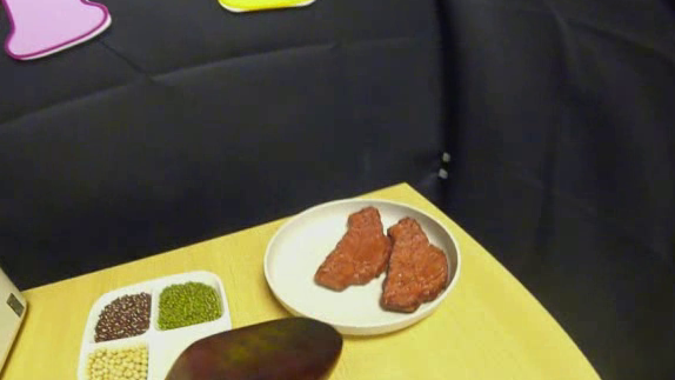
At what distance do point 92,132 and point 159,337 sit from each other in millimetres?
333

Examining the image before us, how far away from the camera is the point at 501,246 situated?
2.571 ft

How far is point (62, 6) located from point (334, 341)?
0.53 meters

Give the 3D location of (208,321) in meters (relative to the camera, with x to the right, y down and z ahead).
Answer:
(-0.113, 0.138, 0.315)

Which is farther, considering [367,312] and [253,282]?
[253,282]

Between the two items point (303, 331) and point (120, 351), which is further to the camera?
point (120, 351)

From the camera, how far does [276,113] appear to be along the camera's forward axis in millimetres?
567

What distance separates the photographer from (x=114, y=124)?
1.458 ft

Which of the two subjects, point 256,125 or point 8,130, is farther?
point 256,125

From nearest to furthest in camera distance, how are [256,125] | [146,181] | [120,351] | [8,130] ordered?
1. [120,351]
2. [8,130]
3. [146,181]
4. [256,125]

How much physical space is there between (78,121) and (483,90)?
70.6 cm

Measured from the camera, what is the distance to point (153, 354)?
10.79 inches

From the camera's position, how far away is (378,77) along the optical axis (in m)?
0.64

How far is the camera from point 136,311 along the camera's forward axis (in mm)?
328

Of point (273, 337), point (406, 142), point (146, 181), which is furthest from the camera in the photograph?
point (406, 142)

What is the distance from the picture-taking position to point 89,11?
370 millimetres

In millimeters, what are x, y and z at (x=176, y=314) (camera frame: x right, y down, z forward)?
(-150, 137, 322)

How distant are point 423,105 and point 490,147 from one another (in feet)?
0.54

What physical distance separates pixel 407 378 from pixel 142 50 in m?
0.52

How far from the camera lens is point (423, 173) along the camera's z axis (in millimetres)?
790

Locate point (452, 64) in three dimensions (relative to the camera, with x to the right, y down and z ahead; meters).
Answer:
(0.254, -0.281, 0.707)

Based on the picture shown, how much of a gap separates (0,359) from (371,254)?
423 millimetres

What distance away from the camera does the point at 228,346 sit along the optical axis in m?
0.06
